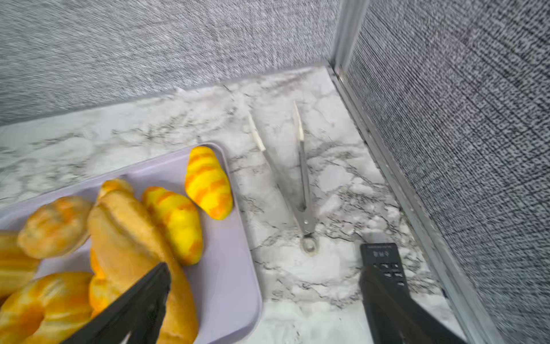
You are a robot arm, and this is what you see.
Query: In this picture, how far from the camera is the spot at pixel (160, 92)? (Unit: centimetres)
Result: Roughly 42.8 centimetres.
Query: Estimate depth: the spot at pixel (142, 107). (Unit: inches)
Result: That's 16.2 inches.
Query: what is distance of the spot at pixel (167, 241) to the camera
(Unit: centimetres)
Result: The spot at pixel (167, 241) sits about 23.8 centimetres away.
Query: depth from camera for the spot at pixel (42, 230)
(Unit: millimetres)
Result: Close to 242 millimetres.
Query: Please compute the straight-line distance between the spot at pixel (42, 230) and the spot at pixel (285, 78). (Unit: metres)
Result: Estimated: 0.452 metres.
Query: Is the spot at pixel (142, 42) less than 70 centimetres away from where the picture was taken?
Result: yes
